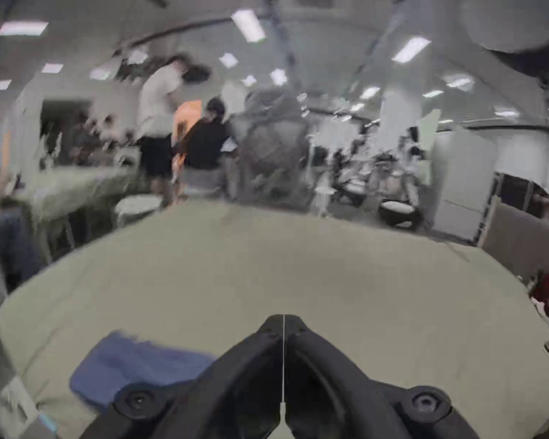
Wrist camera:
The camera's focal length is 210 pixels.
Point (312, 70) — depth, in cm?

593.3 cm

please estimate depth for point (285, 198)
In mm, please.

1311 mm

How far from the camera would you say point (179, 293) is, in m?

0.431 m

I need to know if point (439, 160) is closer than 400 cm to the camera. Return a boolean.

true

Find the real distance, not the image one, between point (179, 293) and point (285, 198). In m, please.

0.978 m

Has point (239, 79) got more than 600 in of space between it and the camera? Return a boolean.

false

